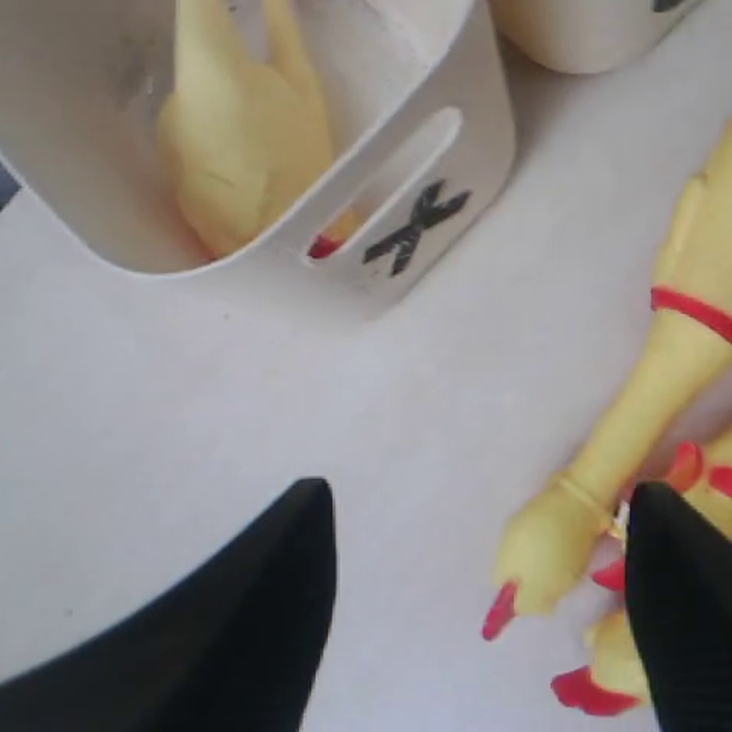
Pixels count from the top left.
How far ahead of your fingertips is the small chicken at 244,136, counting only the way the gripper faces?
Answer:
24.4 cm
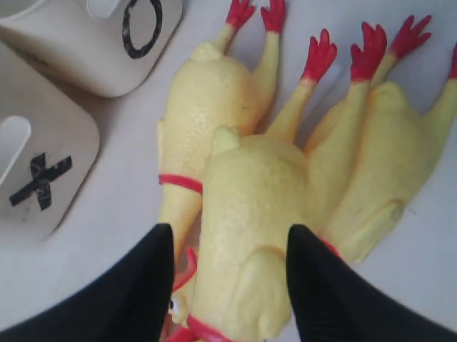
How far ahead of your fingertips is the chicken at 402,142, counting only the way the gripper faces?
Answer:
12.4 cm
